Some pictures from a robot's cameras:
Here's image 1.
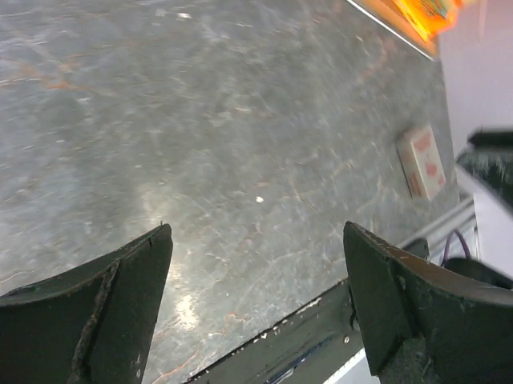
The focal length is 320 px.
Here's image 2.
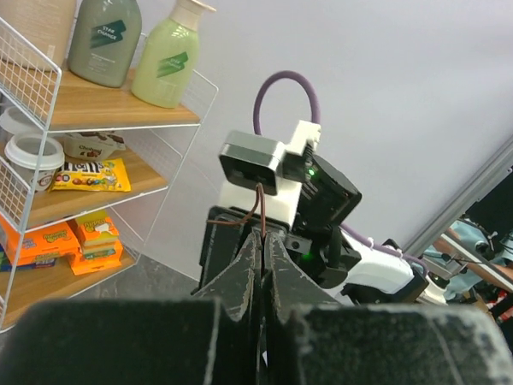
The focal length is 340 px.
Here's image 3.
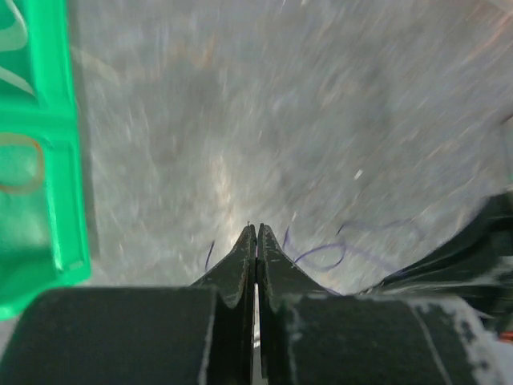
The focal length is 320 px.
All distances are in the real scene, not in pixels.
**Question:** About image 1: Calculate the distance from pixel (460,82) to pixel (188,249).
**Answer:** 592 millimetres

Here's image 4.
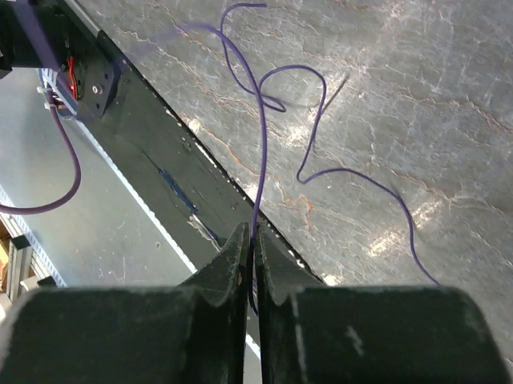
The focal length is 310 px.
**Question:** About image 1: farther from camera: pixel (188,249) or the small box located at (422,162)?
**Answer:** The small box located at (422,162)

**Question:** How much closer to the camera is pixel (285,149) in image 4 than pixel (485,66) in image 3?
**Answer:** 213 millimetres

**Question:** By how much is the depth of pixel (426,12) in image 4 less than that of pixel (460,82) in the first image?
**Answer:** 424 millimetres

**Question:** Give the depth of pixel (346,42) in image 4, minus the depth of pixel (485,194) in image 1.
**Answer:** -449 millimetres

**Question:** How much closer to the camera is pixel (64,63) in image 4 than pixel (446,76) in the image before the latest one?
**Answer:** 74 millimetres

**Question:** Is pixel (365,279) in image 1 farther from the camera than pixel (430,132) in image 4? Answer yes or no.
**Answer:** No

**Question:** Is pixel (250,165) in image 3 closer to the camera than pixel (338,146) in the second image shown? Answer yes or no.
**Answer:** Yes

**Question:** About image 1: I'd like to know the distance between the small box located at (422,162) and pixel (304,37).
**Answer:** 274 millimetres

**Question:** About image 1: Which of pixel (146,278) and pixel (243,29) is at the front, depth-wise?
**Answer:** Pixel (146,278)

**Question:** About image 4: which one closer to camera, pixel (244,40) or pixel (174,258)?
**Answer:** Pixel (244,40)

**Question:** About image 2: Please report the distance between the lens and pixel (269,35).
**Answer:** 637 millimetres

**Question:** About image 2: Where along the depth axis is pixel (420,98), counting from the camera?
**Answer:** 656 millimetres

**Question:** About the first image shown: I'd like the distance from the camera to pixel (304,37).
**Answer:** 393 millimetres

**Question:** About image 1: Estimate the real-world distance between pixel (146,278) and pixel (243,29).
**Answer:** 312 millimetres

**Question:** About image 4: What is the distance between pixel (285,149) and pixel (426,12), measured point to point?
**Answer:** 120 millimetres

